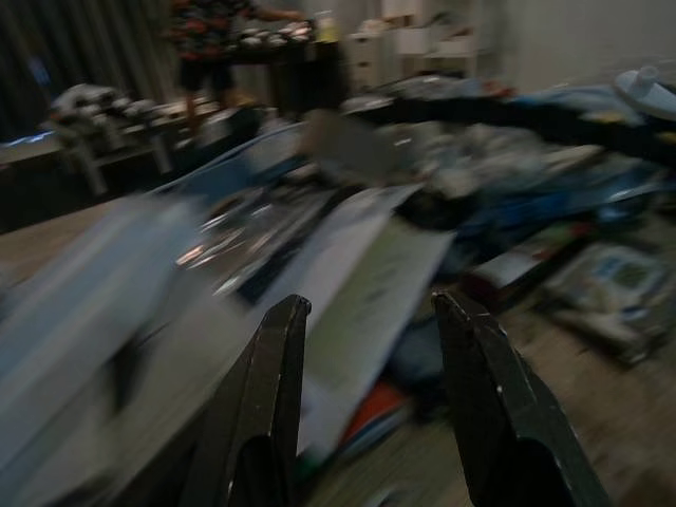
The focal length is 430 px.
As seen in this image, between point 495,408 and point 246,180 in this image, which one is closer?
point 495,408

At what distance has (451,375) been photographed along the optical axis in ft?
0.319

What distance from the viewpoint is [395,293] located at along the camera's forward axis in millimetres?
258

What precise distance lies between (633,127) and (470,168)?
12.7 centimetres

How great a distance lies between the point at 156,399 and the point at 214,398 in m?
0.158

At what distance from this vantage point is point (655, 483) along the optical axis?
193 millimetres

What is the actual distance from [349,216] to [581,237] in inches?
7.86

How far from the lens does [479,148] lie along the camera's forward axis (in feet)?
1.246

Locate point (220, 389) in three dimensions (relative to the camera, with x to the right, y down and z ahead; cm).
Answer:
(-2.1, 2.4, 7.6)

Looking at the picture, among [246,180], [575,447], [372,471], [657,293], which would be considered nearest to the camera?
[575,447]

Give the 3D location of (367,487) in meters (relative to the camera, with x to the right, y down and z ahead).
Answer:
(0.013, 0.114, 0.210)

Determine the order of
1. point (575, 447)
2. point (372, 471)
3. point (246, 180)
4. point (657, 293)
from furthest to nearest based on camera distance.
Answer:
1. point (246, 180)
2. point (657, 293)
3. point (372, 471)
4. point (575, 447)

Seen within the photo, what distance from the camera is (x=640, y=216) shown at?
0.392 metres

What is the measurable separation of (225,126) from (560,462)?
1.297ft

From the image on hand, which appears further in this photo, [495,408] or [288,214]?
[288,214]

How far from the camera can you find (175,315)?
23.5cm

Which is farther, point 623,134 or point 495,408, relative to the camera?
point 623,134

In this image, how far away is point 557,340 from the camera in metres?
0.274

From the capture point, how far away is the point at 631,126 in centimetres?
34.7

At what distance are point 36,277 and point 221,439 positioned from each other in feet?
0.936

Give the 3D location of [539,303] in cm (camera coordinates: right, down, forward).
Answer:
(13.8, 3.6, 30.3)

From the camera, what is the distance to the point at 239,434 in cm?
6.7

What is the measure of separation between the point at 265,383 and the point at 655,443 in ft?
0.729
